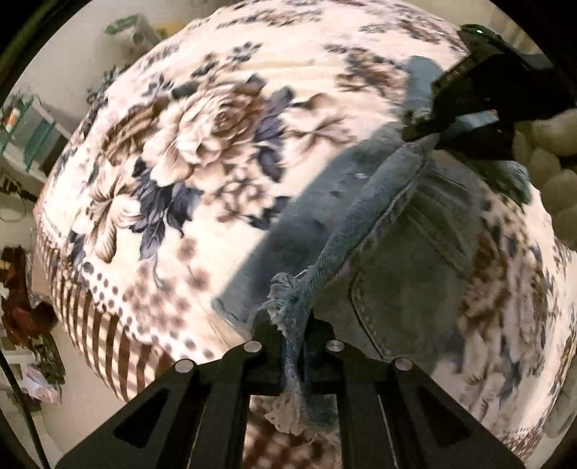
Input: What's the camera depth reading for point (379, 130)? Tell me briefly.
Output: 9.7 inches.
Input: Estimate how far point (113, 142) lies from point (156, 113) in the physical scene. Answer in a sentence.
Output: It comes to 3.8 inches.
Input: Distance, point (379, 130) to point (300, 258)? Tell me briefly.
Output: Close to 7.9 inches.
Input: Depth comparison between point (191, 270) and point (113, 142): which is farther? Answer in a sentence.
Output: Point (113, 142) is further away.
